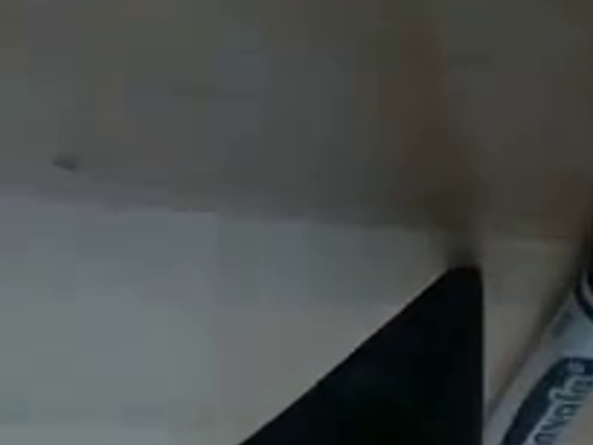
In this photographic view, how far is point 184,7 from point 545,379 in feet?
0.205

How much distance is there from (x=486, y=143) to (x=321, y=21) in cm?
2.1

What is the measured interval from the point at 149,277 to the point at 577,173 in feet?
0.152

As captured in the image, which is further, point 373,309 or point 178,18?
point 373,309

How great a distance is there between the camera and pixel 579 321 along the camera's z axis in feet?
0.334

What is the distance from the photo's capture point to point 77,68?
0.083 metres

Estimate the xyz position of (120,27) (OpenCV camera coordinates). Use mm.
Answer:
(-14, -16, 80)

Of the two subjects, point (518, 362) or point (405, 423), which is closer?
point (405, 423)

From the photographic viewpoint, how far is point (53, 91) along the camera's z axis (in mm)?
86

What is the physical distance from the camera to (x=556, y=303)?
106 mm

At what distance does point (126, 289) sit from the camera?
0.108 metres

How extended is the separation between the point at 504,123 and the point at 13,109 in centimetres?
4.3

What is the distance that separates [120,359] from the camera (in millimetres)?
119

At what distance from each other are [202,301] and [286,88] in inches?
1.33

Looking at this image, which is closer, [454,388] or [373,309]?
[454,388]

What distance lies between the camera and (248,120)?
87mm

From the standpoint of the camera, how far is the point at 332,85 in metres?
0.083

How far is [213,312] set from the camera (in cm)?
11.1

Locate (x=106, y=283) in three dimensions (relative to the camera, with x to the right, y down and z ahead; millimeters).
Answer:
(-19, 6, 107)

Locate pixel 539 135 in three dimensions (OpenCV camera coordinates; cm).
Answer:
(2.3, -0.8, 8.6)

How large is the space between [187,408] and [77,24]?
62 mm
